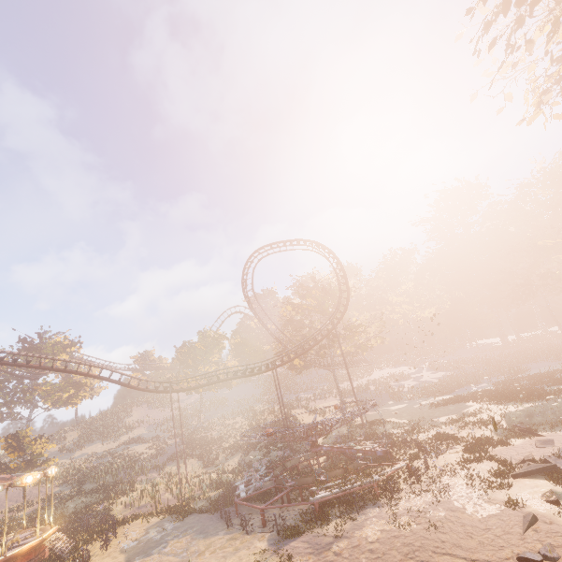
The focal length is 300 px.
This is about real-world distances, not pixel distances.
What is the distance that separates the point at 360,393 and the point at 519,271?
41.8 meters

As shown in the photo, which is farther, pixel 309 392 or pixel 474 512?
pixel 309 392

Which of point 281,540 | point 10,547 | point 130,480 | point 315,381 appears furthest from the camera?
point 315,381

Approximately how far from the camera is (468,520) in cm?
1125

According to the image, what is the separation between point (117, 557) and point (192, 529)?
3.89 metres

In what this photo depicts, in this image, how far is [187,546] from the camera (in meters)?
15.3

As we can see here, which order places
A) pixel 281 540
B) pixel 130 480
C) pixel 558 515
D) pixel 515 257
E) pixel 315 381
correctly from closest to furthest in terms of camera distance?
1. pixel 558 515
2. pixel 281 540
3. pixel 130 480
4. pixel 515 257
5. pixel 315 381

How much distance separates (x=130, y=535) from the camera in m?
19.1

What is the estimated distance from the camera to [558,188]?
5741 cm

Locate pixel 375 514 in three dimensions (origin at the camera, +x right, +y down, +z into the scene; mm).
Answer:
(4248, 10502, 13055)

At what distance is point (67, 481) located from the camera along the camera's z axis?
36235 millimetres

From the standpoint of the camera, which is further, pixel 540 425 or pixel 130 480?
pixel 130 480

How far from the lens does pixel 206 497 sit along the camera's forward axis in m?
23.4

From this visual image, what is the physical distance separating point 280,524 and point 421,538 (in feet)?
22.0

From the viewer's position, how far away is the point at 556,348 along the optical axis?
4967 cm

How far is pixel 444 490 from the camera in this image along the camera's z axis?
1360cm

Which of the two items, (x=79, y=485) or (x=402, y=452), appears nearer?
(x=402, y=452)

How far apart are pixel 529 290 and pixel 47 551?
71.3 meters

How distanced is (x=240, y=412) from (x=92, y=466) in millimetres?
22446

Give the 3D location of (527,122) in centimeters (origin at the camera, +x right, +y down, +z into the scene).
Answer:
(1860, -1188, 2238)

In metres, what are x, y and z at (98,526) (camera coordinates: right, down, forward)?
(-12.86, 17.47, 21.06)

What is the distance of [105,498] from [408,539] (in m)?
28.2

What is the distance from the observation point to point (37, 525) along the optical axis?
60.7 feet
